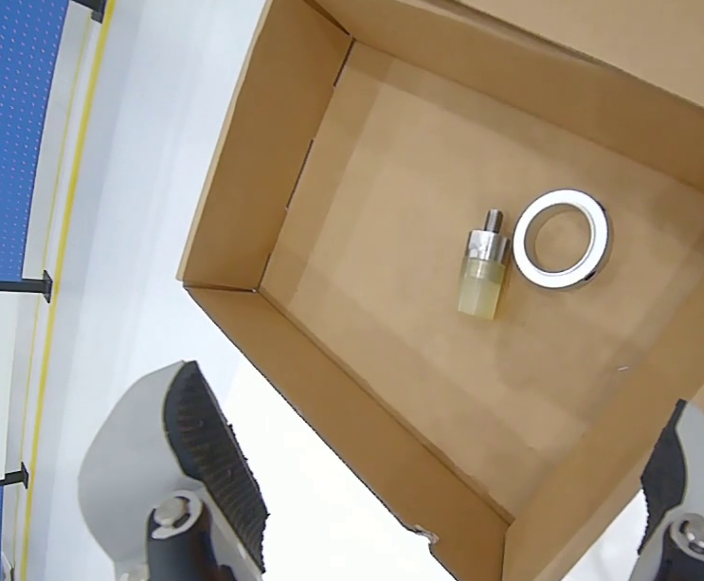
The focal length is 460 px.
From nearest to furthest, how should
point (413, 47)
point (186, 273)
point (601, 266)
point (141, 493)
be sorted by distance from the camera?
point (141, 493)
point (601, 266)
point (413, 47)
point (186, 273)

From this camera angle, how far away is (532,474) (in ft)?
0.771

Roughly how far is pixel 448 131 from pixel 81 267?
7.262 feet

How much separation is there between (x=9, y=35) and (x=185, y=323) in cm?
121.7

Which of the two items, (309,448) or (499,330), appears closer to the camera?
(499,330)

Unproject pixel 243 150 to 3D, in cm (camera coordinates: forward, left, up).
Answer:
(34.1, 7.2, 9.3)

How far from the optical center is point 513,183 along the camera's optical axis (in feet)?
0.859

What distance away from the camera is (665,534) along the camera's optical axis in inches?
2.64

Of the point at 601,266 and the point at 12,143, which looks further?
the point at 12,143

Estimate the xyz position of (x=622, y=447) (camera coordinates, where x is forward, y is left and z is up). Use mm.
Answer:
(168, -113, -64)

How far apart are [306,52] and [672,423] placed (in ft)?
1.054

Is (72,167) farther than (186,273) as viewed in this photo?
Yes

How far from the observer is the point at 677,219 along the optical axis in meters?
0.203

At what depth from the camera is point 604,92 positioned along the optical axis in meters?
0.187

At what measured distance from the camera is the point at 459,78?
28.5 centimetres

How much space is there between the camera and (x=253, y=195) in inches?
14.22

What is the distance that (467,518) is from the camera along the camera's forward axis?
0.758 feet

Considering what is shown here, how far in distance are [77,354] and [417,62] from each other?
233.3cm

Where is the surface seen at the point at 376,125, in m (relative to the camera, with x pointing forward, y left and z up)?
(0.332, -0.018, 0.111)

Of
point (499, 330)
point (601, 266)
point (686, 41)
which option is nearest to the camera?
point (686, 41)

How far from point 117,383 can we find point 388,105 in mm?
1978

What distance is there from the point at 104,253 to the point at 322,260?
1907mm

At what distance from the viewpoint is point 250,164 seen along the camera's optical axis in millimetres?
348
